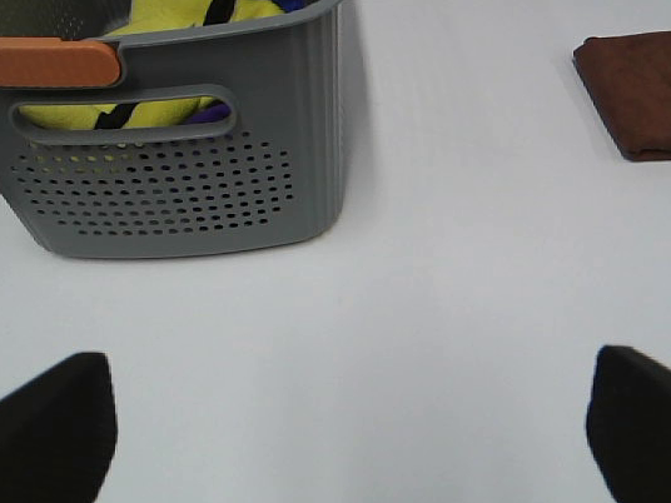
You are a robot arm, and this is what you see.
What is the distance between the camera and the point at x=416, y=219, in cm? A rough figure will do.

Looking through the camera, the point at x=416, y=219 is about 45 cm away.

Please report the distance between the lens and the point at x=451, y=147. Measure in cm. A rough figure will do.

Measured from the camera, the point at x=451, y=147 is 49 cm away.

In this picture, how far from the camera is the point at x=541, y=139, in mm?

Seen from the camera, the point at x=541, y=139 lies at a depth of 494 mm.

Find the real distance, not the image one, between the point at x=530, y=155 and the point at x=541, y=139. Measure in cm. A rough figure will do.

Straight-line distance, the point at x=530, y=155 to the point at x=541, y=139: 2 cm.

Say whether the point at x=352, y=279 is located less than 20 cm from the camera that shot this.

No.

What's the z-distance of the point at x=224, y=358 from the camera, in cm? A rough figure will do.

Along the camera's viewing axis, the point at x=224, y=358 is 39 cm out.

